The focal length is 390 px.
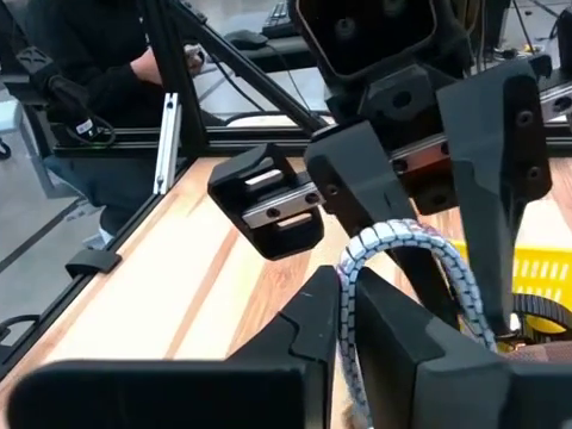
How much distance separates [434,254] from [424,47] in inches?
3.32

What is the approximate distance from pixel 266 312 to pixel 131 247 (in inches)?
8.12

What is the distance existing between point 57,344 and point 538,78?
412 mm

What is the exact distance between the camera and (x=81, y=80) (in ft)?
2.249

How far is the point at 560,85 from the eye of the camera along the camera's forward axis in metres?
0.132

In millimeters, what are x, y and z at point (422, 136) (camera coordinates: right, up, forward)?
(55, 31, 153)

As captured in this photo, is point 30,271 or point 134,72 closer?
point 134,72

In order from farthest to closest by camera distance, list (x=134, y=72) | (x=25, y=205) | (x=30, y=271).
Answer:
(x=25, y=205) > (x=30, y=271) > (x=134, y=72)

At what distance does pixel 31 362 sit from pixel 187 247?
177 mm

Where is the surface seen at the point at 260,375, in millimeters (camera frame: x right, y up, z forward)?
(-2, -15, 36)

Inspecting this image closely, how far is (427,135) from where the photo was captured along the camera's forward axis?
152 millimetres

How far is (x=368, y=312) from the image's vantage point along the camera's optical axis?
83mm

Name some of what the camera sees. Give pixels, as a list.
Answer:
- striped band [404,238]

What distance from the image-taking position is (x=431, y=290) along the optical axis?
107 mm

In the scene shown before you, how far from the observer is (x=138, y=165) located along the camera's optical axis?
0.680 metres

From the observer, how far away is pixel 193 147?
24.78 inches

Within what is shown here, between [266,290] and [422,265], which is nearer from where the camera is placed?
[422,265]

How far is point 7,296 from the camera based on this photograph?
1.703m
